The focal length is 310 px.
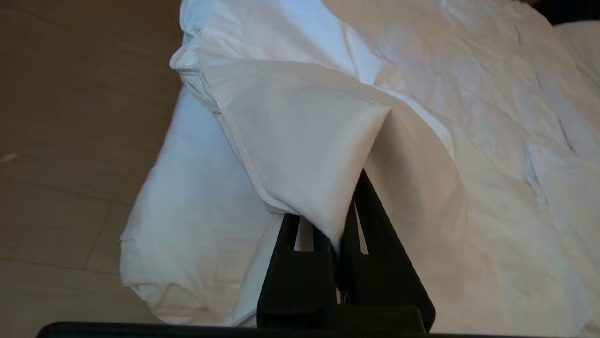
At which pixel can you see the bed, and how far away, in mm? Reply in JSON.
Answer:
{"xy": [187, 197], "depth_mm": 426}

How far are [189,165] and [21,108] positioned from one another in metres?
0.818

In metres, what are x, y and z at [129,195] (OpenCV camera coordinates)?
(-0.524, 0.065, 0.926)

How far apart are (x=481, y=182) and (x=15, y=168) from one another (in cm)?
120.1

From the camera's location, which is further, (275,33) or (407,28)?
(407,28)

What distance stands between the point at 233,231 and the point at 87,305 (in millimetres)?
611

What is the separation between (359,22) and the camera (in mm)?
783

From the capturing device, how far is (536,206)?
75.6 cm

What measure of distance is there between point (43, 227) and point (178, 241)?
0.651m

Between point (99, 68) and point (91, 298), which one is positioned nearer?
point (91, 298)

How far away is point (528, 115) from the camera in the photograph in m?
1.065

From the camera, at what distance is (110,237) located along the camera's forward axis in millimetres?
852

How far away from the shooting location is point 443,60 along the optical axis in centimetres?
94.4

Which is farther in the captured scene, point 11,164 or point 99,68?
point 99,68

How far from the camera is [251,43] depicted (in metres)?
0.549

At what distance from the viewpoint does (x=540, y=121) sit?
3.506ft

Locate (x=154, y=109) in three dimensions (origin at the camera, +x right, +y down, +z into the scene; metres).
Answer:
(-0.528, -0.232, 1.094)

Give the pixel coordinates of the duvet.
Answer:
(300, 140)

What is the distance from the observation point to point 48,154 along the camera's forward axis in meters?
0.873
